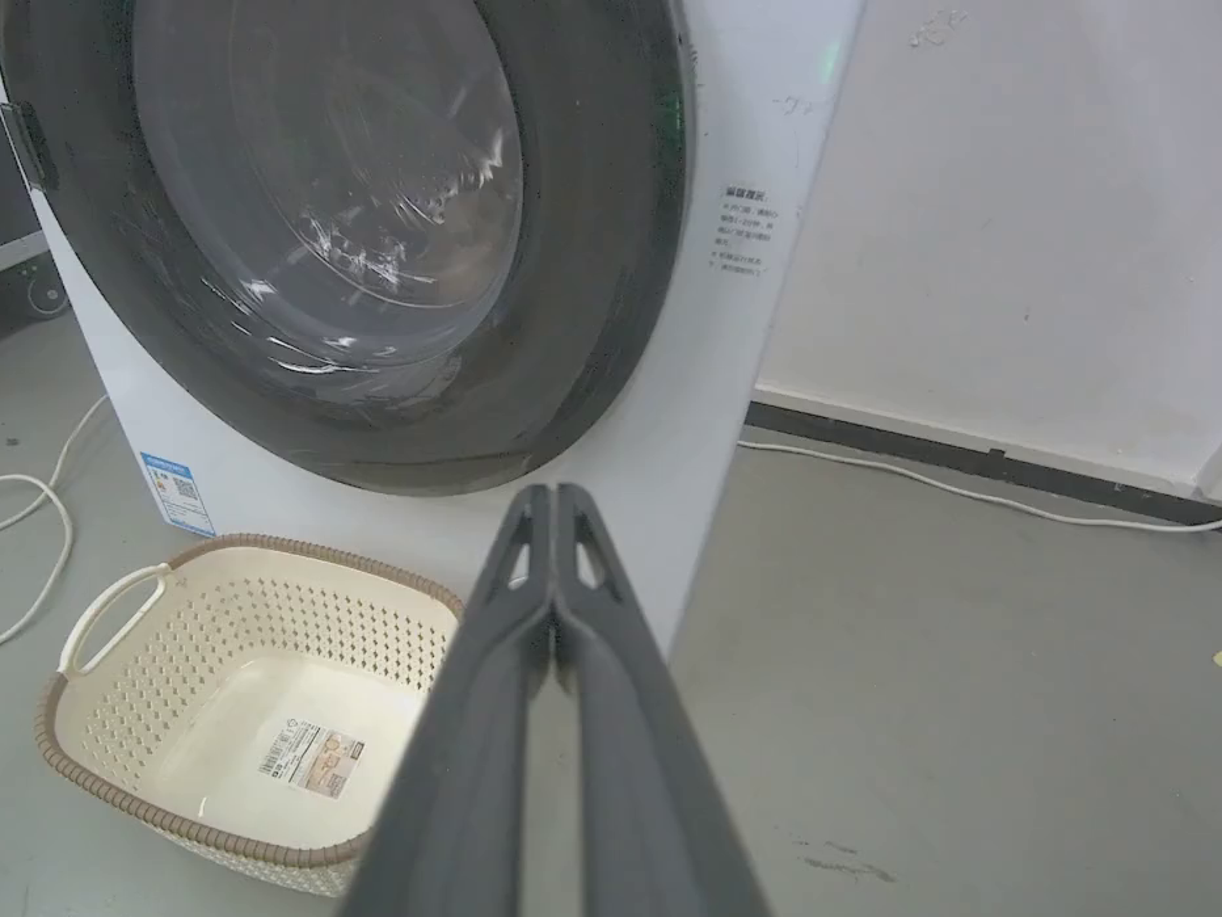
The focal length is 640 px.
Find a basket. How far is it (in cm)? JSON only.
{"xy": [228, 723], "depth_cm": 60.8}
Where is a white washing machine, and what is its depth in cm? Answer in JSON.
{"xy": [420, 214], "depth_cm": 45.4}
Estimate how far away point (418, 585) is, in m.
0.560
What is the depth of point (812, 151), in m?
0.320
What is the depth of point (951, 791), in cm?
59.3
